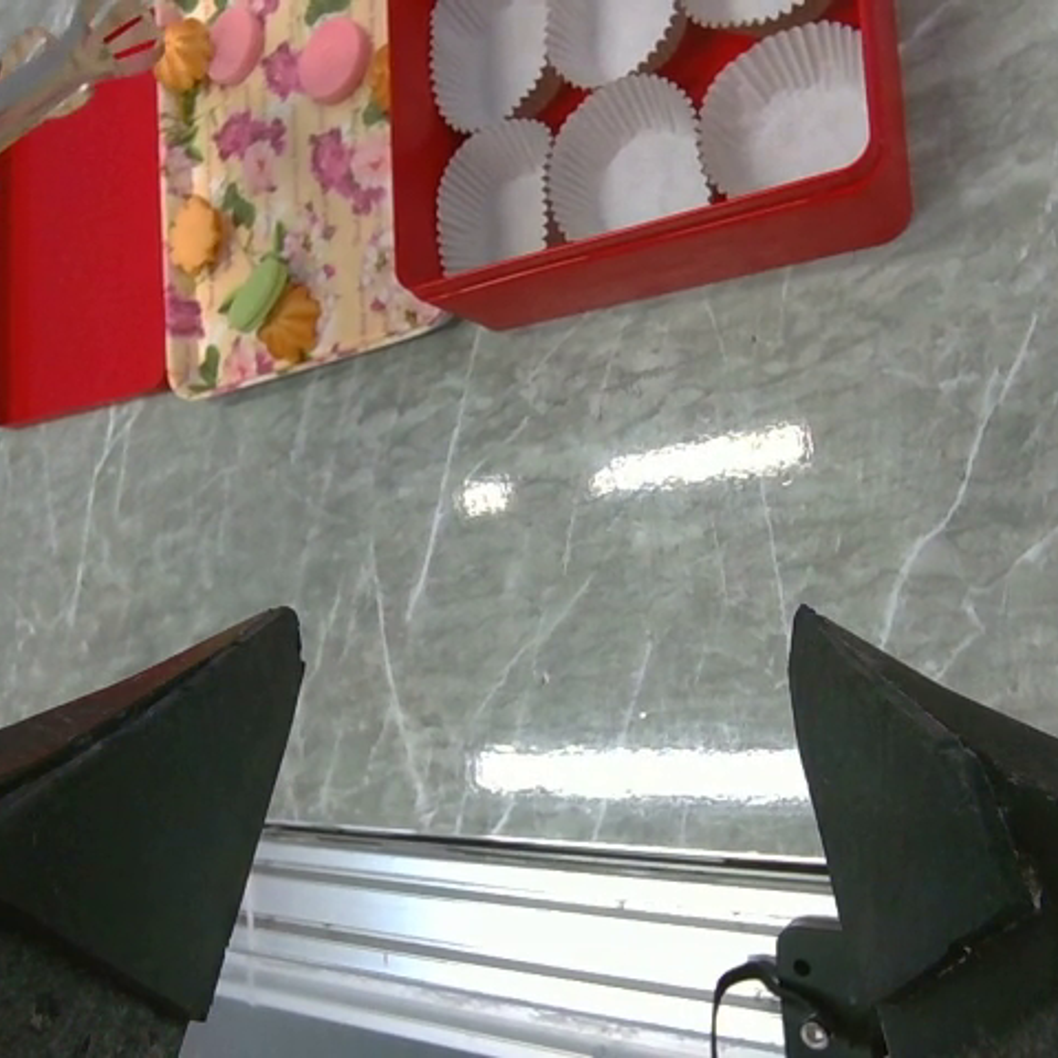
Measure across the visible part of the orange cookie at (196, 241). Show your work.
True span ≈ 4.4 cm
Opposite edges: (196, 197), (196, 272)
Span in pixels = 272 - 197 = 75 px
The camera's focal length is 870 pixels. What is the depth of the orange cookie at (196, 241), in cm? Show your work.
Distance from the camera = focal length × true span / span in pixels = 870 × 4.4 / 75 = 51.0 cm
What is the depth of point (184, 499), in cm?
52.5
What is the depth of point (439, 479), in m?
0.430
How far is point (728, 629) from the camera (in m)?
0.353
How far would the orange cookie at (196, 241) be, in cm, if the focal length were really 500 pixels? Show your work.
Distance from the camera = focal length × true span / span in pixels = 500 × 4.4 / 75 = 29.3 cm
